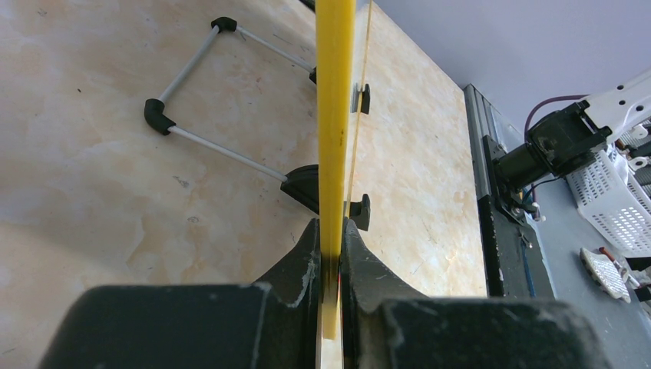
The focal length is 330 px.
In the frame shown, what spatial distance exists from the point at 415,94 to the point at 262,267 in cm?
42.5

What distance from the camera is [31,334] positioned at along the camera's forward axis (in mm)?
130

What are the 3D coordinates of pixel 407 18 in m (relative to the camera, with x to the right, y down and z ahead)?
(0.169, -0.367, 0.732)

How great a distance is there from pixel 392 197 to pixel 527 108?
2.155 feet

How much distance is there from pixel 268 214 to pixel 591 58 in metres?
0.821

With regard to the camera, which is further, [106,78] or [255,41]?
[255,41]

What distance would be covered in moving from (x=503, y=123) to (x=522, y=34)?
19.5 cm

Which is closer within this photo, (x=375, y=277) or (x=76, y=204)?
(x=375, y=277)

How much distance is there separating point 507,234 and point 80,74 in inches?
19.59

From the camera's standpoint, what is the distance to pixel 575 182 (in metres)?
0.844

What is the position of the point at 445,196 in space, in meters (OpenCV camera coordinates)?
(0.144, 0.015, 0.416)

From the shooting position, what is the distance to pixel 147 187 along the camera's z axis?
0.188 metres

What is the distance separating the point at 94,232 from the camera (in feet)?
0.526

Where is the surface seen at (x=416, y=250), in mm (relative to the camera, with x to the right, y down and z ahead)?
(82, 64, 318)

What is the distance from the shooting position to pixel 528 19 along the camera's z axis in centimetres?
68.5

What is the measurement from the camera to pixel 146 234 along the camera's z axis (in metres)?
0.175

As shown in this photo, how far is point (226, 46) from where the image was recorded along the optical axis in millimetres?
297

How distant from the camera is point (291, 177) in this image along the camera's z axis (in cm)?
23.3

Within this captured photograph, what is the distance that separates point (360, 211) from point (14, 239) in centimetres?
18.8

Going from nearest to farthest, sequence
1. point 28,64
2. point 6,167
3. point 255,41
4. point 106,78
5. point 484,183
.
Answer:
point 6,167 → point 28,64 → point 106,78 → point 255,41 → point 484,183

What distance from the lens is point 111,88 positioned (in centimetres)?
20.5

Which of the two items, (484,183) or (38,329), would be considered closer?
(38,329)

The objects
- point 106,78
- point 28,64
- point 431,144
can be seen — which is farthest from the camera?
point 431,144
